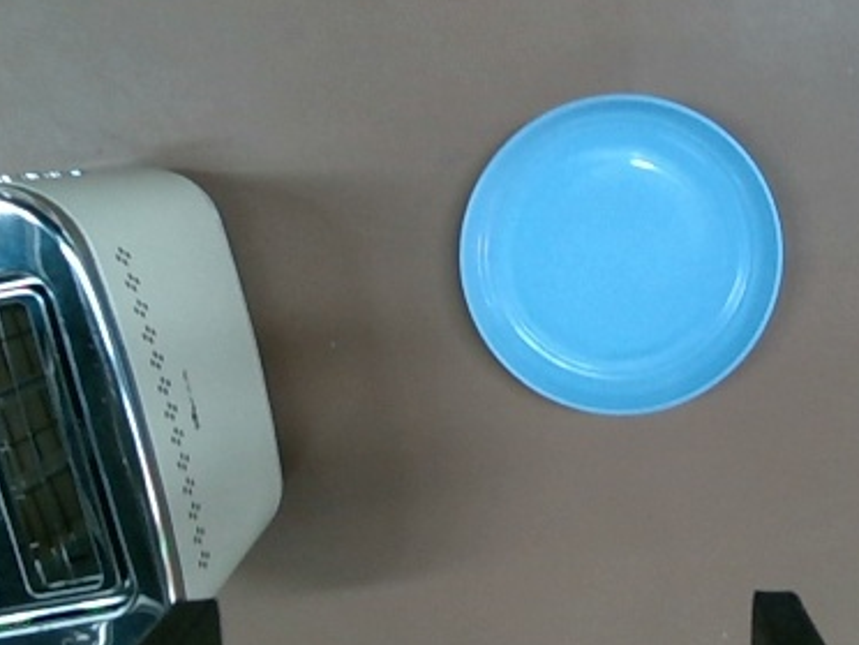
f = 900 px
<question>What's the blue plate near (622,241)'s width? Give it in millimeters.</question>
<answer>197</answer>
<question>Along the viewing direction, how far away is the toaster near (42,438)? Give it in millimeters.</question>
<answer>423</answer>
